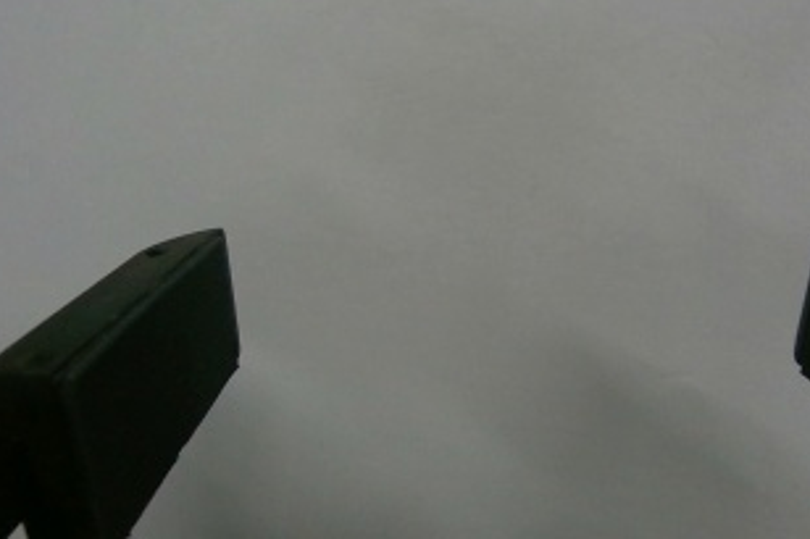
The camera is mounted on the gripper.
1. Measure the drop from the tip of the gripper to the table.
3.6 cm.
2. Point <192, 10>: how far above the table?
0.0 cm.
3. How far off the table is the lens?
14.3 cm.
